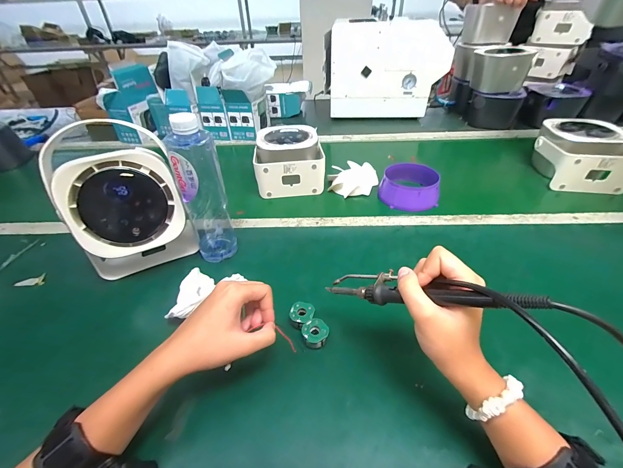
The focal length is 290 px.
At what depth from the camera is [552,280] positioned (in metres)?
0.437

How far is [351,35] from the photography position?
0.864m

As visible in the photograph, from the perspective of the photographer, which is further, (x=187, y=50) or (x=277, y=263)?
(x=187, y=50)

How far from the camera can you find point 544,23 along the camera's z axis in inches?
37.08

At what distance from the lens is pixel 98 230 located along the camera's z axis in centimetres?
39.6

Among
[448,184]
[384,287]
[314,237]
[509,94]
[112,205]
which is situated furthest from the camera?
[448,184]

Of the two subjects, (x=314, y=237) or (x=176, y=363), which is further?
(x=314, y=237)

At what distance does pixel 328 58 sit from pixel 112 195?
79.1 cm

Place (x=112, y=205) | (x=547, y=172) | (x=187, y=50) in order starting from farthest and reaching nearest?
(x=187, y=50)
(x=547, y=172)
(x=112, y=205)

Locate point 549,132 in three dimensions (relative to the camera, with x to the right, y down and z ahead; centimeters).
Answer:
(55.8, -23.7, 67.5)

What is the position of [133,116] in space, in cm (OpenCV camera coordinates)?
(-53.5, -35.5, 86.6)

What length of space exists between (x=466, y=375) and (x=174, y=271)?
43.2 centimetres

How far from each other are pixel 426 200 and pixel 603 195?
1.339 feet

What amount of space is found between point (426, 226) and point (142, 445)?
0.509 metres

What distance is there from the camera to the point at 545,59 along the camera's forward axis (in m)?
0.990

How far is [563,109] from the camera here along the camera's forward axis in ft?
2.912

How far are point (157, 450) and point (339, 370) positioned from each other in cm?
19.6

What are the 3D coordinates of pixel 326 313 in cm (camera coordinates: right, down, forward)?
(2.1, 10.8, 38.8)

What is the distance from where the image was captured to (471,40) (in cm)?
94.0

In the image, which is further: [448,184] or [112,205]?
[448,184]

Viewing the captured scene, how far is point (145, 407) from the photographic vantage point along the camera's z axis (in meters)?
0.246

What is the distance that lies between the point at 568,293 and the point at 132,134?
1.160m

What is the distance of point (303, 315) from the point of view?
1.220 feet
